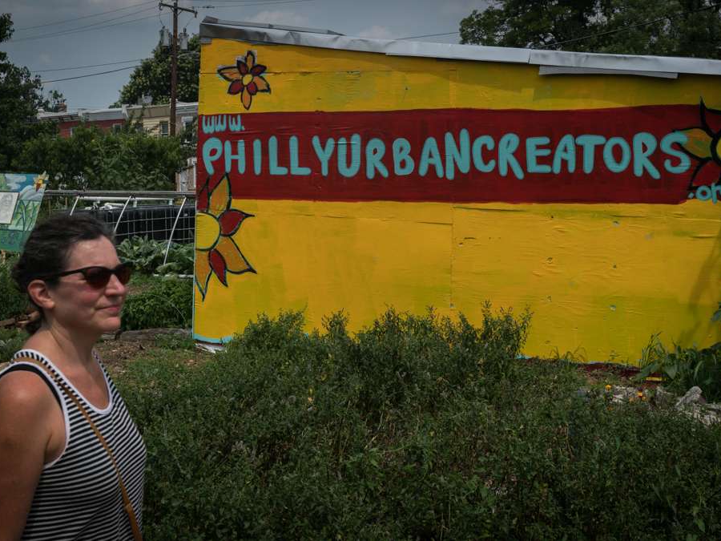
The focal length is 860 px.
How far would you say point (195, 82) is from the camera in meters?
60.3

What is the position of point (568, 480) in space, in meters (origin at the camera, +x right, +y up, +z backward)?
(0.90, -0.91, -3.75)

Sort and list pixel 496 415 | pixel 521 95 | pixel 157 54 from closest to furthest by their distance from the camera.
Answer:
pixel 496 415
pixel 521 95
pixel 157 54

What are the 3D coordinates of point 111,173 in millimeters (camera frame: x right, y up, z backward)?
(-8282, 3227, -28588)

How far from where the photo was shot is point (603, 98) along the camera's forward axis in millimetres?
7823

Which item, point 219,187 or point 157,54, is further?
point 157,54

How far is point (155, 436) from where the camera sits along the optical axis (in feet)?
13.1

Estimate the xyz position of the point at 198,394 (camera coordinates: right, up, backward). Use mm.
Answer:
(-902, -690, -4778)

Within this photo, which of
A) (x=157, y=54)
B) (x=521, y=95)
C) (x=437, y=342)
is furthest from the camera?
(x=157, y=54)

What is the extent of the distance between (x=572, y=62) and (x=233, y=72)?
3.43m

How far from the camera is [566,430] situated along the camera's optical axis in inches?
172

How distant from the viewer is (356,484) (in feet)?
12.8

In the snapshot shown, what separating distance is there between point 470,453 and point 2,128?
26660 mm

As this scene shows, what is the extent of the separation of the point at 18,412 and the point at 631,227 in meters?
6.70

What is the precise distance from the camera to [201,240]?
917 cm

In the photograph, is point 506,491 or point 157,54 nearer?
point 506,491

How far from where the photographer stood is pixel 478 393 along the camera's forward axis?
5186mm

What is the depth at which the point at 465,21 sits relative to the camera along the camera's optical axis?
41.5 meters

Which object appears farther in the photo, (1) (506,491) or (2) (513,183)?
(2) (513,183)

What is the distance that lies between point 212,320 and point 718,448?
614 centimetres

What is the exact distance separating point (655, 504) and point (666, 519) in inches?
3.1

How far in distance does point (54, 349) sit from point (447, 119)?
20.9ft

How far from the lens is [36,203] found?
16386 mm
